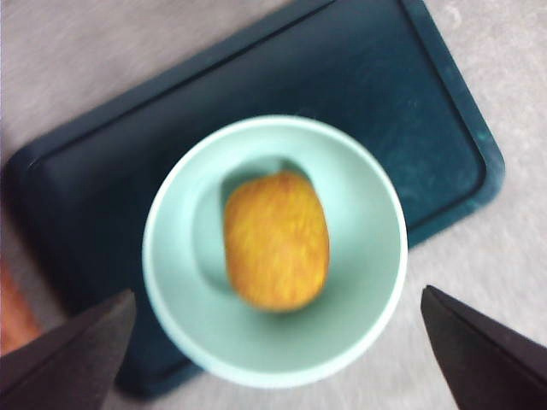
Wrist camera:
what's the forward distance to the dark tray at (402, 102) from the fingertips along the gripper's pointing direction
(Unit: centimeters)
13.8 centimeters
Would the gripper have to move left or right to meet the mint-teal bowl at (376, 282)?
right
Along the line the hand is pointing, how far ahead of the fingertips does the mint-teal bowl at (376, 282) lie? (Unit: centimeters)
6.2 centimeters
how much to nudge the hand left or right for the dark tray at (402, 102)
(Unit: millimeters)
right by 73 millimeters
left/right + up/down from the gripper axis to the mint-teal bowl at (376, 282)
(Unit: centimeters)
right by 4.7 centimeters; down by 3.2 centimeters
